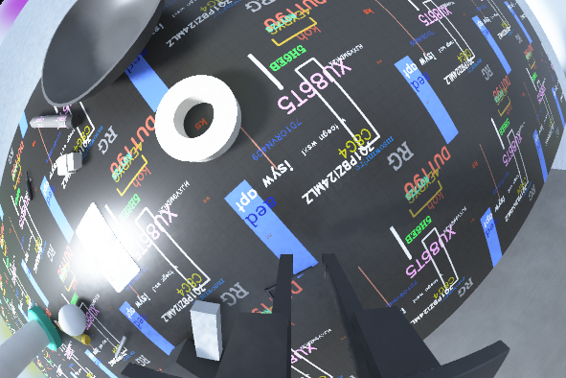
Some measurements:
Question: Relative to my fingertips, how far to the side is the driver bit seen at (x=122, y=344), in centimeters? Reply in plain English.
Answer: Compared with the fingertips, the driver bit seen at (x=122, y=344) sits off to the side by 22 cm to the left.

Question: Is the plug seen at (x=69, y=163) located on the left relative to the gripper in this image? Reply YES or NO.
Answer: YES.

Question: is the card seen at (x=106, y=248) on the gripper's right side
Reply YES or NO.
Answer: NO.

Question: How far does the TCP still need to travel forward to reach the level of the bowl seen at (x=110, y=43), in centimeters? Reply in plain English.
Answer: The fingertips would draw even with the bowl seen at (x=110, y=43) after a forward move of 1 cm.

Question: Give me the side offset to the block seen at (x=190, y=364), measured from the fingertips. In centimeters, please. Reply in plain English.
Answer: Seen from the wrist camera, the block seen at (x=190, y=364) is offset from the fingertips by 11 cm to the left.

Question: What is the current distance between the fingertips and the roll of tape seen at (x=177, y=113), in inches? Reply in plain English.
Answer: The distance separating the roll of tape seen at (x=177, y=113) from the fingertips is 6 in.

